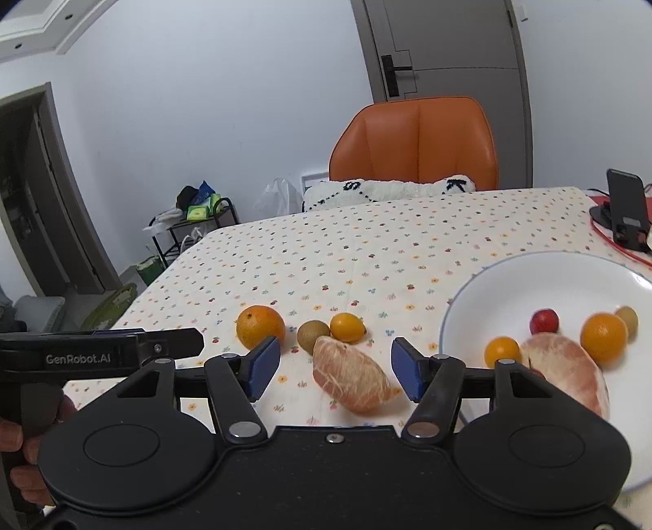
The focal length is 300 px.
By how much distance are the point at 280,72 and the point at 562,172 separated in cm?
156.9

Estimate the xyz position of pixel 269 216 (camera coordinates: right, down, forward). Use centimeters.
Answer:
(-36.4, -29.6, 164.5)

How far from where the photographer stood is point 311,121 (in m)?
1.570

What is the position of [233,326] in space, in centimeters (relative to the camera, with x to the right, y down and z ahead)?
(-10.4, 5.8, 29.4)

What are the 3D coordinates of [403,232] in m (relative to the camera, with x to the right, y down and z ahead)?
(0.089, -0.048, 0.389)

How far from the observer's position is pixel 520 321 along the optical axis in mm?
202

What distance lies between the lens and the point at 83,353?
101 mm

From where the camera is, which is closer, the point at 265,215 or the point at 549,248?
the point at 549,248

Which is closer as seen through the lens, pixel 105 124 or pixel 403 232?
pixel 403 232

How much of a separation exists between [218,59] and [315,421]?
1.950 metres

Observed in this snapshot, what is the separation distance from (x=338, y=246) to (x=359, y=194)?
1.285ft

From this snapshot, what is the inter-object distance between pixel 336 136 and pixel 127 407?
1731mm

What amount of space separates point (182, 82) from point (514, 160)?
2.086 meters

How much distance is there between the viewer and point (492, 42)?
1.124 m

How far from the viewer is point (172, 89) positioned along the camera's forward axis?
152.2 centimetres

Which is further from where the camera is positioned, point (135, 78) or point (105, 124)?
point (105, 124)

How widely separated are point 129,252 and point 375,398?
9.385 ft

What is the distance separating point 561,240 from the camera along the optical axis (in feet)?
0.958

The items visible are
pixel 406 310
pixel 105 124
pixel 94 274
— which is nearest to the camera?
pixel 406 310

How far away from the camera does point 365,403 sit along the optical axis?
0.173 metres

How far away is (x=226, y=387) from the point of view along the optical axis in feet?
0.240

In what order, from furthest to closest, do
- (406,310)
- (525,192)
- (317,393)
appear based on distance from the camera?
(525,192) > (406,310) > (317,393)

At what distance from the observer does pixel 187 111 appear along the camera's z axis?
1.599 metres
